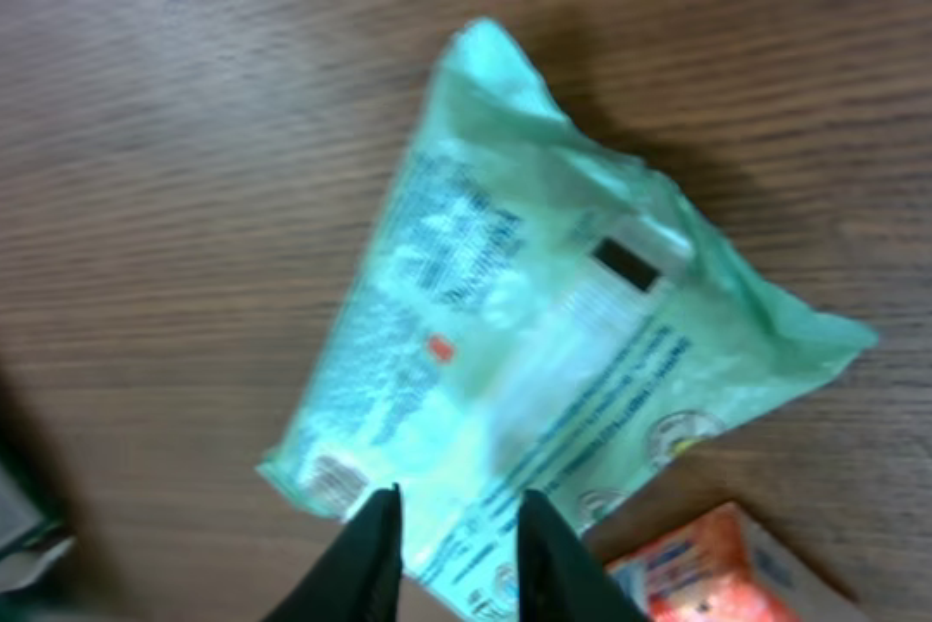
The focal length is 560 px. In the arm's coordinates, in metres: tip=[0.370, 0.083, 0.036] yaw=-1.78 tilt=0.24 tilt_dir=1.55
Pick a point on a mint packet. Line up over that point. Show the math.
Mint packet: pixel (565, 336)
Where the gripper would land: (477, 451)
Offset right in the picture ≈ 0.014 m
Offset up in the picture ≈ 0.030 m
Picture right, in the arm's axes = (cos(yaw), sin(yaw)) = (cos(-1.78), sin(-1.78)) = (-0.208, -0.978)
Picture up, in the arm's axes = (-sin(yaw), cos(yaw)) = (0.978, -0.208)
Move = offset right * picture right + offset up * picture up = 0.014 * (-0.208, -0.978) + 0.030 * (0.978, -0.208) = (0.026, -0.020) m
Target = tip + move = (0.370, 0.083) + (0.026, -0.020) = (0.396, 0.063) m
Length of the move = sqrt(0.026^2 + (-0.020)^2) = 0.033 m
Lined up to begin with (within 0.02 m)? 0.033 >= 0.02, so no
